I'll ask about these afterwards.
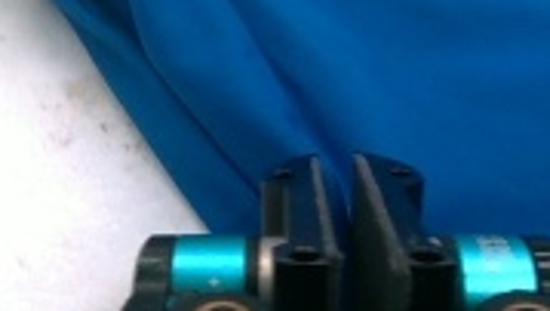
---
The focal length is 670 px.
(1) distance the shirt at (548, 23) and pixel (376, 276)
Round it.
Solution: 0.09 m.
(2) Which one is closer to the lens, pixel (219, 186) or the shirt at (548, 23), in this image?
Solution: Pixel (219, 186).
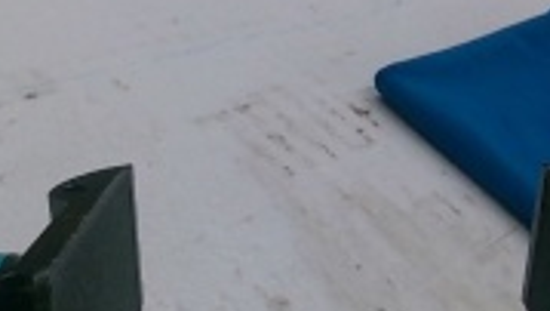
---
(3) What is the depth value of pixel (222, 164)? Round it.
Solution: 0.23 m.
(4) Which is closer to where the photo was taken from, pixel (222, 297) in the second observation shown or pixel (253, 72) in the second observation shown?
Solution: Pixel (222, 297) in the second observation shown.
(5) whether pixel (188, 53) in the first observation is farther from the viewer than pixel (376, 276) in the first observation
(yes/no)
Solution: Yes.
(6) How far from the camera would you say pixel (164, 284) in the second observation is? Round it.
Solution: 0.18 m.
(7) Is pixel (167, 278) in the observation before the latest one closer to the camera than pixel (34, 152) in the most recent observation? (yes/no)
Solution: Yes.
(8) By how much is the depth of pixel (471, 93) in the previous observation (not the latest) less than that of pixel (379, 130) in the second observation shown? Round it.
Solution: 0.14 m.
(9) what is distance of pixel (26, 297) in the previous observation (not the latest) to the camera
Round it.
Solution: 0.11 m.
